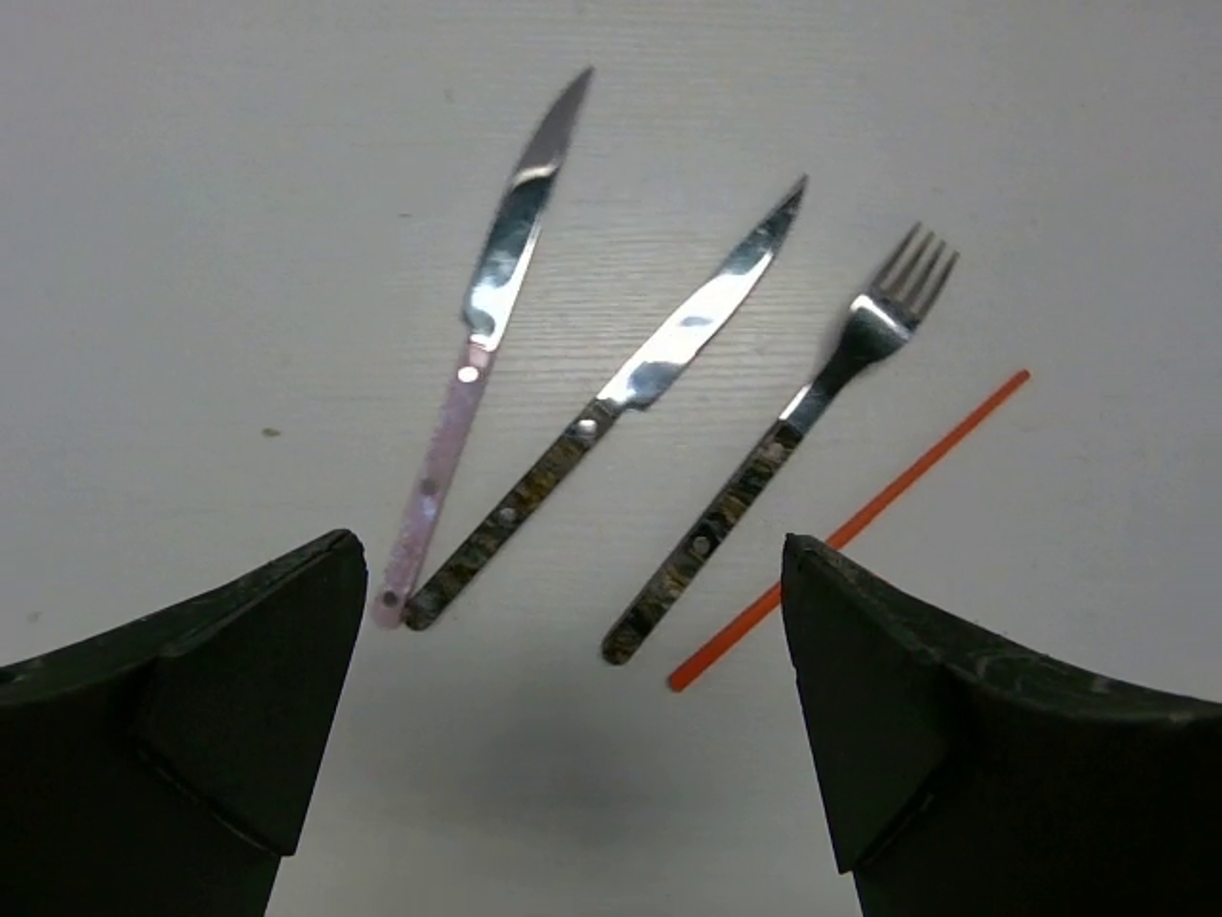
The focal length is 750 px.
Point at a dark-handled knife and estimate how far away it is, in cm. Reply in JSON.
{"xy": [697, 319], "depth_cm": 29.5}
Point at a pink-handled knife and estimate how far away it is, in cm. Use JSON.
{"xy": [503, 266], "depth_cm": 29.6}
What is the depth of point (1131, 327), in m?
0.295
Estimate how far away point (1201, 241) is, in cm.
29.5
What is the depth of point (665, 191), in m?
0.296
